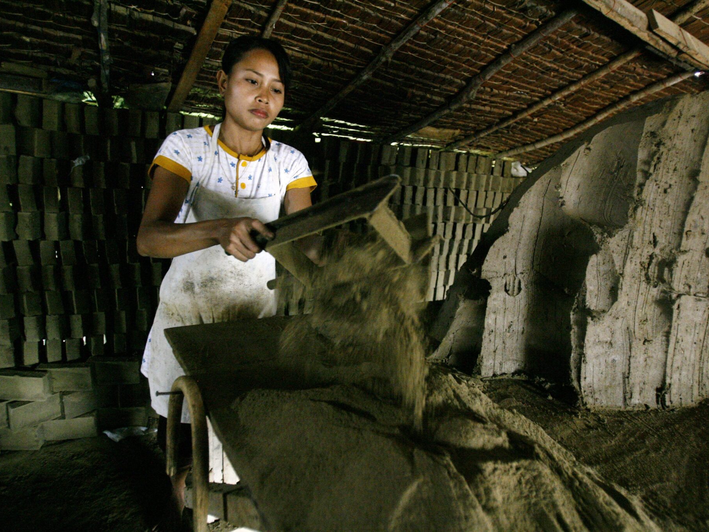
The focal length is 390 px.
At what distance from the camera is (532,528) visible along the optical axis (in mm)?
783

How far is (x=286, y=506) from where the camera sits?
77 centimetres

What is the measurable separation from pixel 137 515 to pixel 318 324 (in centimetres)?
197

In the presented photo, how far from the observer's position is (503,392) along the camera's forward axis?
1501 mm

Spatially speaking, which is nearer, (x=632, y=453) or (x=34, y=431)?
(x=632, y=453)

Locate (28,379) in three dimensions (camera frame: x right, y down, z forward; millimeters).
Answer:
(-2247, 781, 2787)

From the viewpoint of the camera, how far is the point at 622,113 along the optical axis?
61.2 inches

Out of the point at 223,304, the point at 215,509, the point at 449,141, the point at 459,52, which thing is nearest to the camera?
the point at 215,509

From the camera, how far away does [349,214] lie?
3.42 feet

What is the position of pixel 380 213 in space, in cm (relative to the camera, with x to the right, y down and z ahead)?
(7, -14, 105)

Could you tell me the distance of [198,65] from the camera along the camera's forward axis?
2368 millimetres

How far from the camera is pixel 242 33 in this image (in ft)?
7.38

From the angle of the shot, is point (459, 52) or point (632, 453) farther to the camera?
point (459, 52)

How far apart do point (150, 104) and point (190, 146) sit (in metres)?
1.39

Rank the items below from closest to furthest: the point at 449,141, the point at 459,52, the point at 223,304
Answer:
the point at 223,304 < the point at 459,52 < the point at 449,141

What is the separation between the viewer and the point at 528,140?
407 centimetres

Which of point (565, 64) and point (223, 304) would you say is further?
point (565, 64)

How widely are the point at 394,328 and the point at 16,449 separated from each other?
3213mm

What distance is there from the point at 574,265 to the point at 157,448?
3114mm

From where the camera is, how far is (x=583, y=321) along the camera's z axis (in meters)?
1.45

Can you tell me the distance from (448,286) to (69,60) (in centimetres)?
392

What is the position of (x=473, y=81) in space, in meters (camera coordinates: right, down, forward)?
(0.89, -1.37, 2.84)

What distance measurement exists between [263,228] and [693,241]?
65.1 inches
